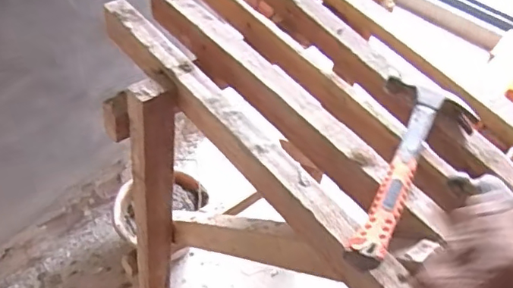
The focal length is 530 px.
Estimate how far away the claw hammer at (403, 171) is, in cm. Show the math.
Opposite edges: (455, 100), (345, 259)
Physical span parallel to the image plane ≈ 23.2 cm
Span in the image = √((455 - 345)² + (259 - 100)²) = 193 px
Distance from the camera = focal length · physical span / span in the image = 530 · 23.2 / 193 = 63.7 cm
